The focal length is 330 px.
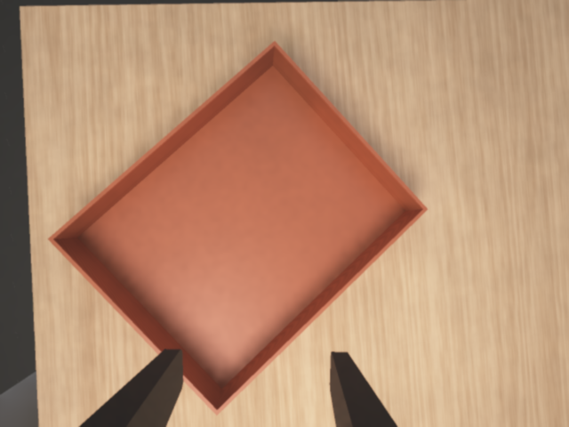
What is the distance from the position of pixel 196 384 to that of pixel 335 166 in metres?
0.26

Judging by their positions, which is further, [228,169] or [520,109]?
[520,109]

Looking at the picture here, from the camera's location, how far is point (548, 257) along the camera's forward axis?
38.3cm

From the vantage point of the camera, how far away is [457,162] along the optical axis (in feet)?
1.24

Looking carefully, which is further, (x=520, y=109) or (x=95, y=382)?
(x=520, y=109)

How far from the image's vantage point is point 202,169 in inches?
13.88

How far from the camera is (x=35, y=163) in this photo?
34.3cm

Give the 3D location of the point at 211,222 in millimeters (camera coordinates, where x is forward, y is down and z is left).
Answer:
(351, 10, 79)

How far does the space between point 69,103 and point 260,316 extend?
304 millimetres

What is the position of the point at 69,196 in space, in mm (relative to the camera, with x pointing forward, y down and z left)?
(344, -18, 226)

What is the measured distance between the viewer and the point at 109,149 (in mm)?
349

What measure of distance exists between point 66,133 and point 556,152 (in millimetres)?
556

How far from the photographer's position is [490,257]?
1.238 feet

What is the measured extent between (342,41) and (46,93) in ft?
1.07

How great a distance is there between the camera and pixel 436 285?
37.1cm

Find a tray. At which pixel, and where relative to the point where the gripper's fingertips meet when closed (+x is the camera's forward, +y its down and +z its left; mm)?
[240, 226], offset (241, -39, 38)

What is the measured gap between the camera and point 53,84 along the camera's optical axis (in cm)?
34.7
